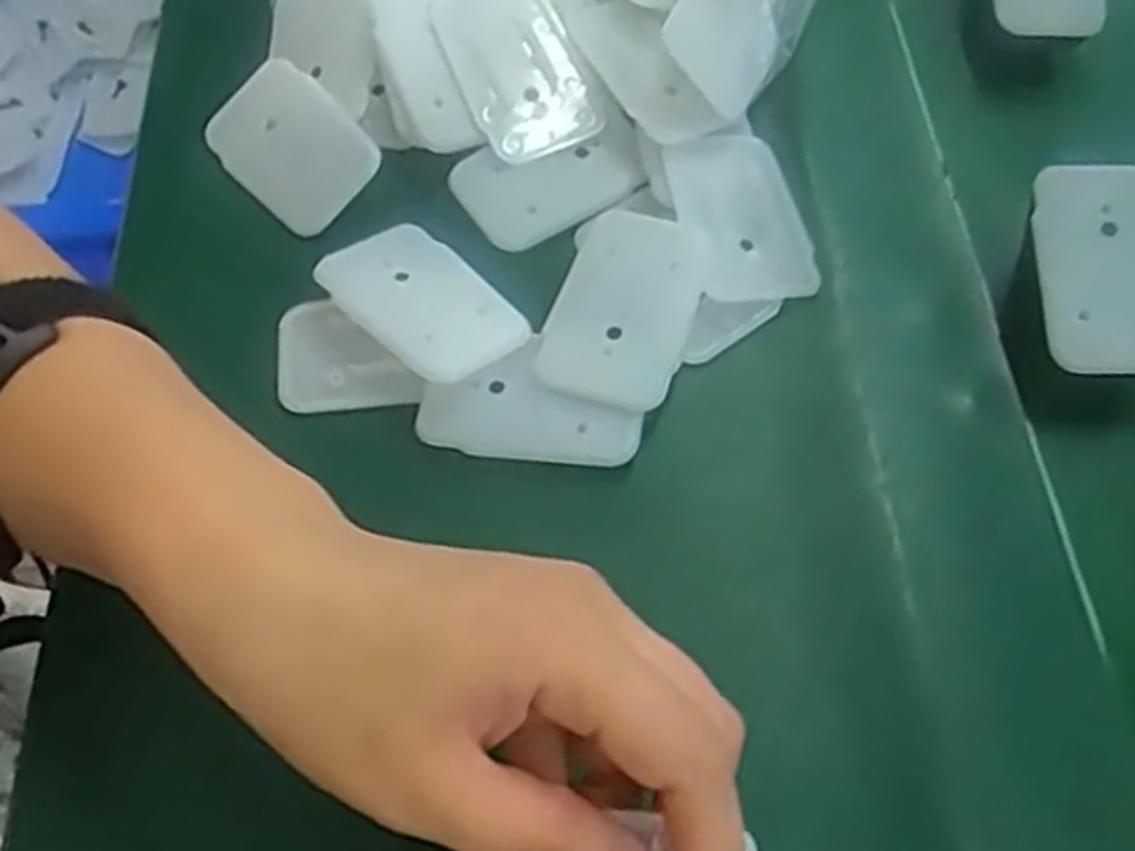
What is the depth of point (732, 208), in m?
0.367
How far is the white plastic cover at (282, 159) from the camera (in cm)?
39.4
